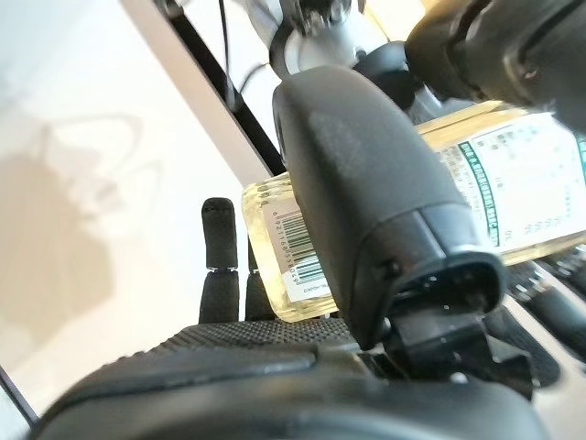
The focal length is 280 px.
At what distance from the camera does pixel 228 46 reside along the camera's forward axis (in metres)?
0.32

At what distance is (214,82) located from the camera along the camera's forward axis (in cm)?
33.7

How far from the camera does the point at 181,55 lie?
340 millimetres

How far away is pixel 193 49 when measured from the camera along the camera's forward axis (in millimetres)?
332

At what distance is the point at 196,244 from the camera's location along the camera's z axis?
1.330 feet

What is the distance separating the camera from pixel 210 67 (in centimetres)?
33.2

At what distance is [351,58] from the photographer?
6.48 inches

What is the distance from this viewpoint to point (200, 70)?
0.34 m

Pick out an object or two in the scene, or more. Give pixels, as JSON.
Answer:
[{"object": "labelled bottle", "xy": [516, 170]}]
